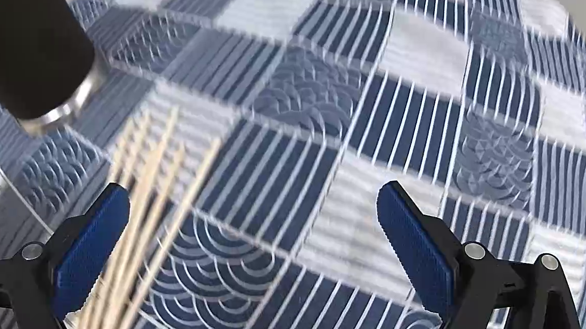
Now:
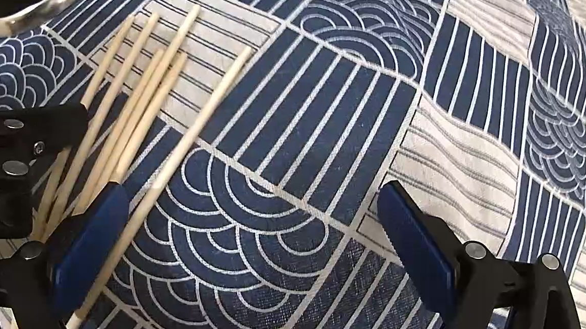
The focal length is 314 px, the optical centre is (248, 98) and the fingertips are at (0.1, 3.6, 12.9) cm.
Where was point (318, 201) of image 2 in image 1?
[268, 238]
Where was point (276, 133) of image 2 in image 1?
[238, 194]
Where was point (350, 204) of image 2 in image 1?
[291, 238]
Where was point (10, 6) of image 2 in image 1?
[35, 110]
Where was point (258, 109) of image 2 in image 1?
[225, 181]
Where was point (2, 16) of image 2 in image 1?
[30, 117]
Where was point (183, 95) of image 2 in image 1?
[175, 177]
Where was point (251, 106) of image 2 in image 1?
[220, 179]
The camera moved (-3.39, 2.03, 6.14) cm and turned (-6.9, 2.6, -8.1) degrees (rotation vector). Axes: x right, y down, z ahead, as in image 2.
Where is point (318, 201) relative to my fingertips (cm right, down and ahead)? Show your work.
Match in image 1: (268, 238)
Lens distortion: small
Without the rotation = (268, 238) rotated by (6.9, -2.6, 8.1) degrees = (237, 195)
Disparity in x = 237 - 318 = -81 px
Pixels from centre = 237 - 248 = -11 px
Depth = (focal length * move right - pixels from centre * move ahead) / disparity = (314 * (-3.39) - (-11) * 6.14) / (-81) = (-1064.46 - (-67.54)) / (-81) = -996.92 / (-81) = 12.3 cm
Right of the camera: about 2.9 cm
Down from the camera: about 4.2 cm
From the fingertips = (right, down, depth) - fingertips = (2.9, 4.2, 12.3) - (0.1, 3.6, 12.9) = (2.8, 0.6, -0.6) cm
Is that point where the fingertips would close? maybe
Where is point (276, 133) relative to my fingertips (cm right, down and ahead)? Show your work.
Match in image 1: (238, 194)
Lens distortion: small
Without the rotation = (238, 194) rotated by (6.9, -2.6, 8.1) degrees = (214, 151)
Disparity in x = 214 - 276 = -62 px
Pixels from centre = 214 - 248 = -34 px
Depth = (focal length * move right - pixels from centre * move ahead) / disparity = (314 * (-3.39) - (-34) * 6.14) / (-62) = (-1064.46 - (-208.76)) / (-62) = -855.7 / (-62) = 13.8 cm
Right of the camera = (x - centre x) * depth / focal length = (276 - 248) * 13.8 / 314 = 1.2 cm
Down from the camera = (y - centre y) * depth / focal length = (133 - 98) * 13.8 / 314 = 1.5 cm
From the fingertips = (right, down, depth) - fingertips = (1.2, 1.5, 13.8) - (0.1, 3.6, 12.9) = (1.1, -2.1, 0.9) cm
Is that point where the fingertips would close? no
